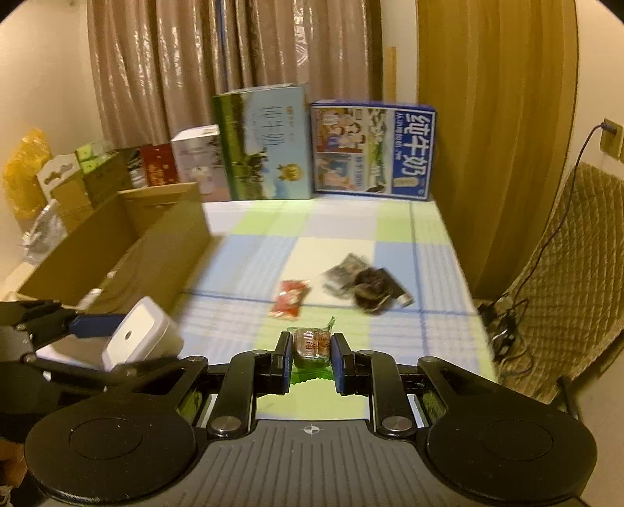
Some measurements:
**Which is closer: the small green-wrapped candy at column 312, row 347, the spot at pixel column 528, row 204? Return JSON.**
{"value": "small green-wrapped candy at column 312, row 347"}

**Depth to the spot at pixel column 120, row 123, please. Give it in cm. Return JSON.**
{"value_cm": 153.2}

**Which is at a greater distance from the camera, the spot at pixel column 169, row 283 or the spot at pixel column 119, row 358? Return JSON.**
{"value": "spot at pixel column 169, row 283"}

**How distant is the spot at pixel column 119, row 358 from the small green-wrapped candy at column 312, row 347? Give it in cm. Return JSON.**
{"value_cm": 14.4}

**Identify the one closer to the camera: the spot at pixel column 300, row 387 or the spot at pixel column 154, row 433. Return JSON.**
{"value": "spot at pixel column 154, row 433"}

